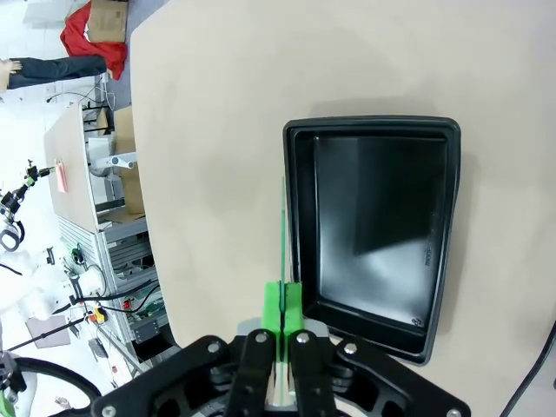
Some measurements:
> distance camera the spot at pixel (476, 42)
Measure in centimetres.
16.1 centimetres.
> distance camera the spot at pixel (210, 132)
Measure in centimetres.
35.0 centimetres.
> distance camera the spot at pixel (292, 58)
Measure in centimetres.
25.9 centimetres.
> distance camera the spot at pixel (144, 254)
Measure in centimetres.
199.5 centimetres.
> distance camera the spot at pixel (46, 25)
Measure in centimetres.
190.5 centimetres.
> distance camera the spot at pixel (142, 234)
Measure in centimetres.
198.2 centimetres.
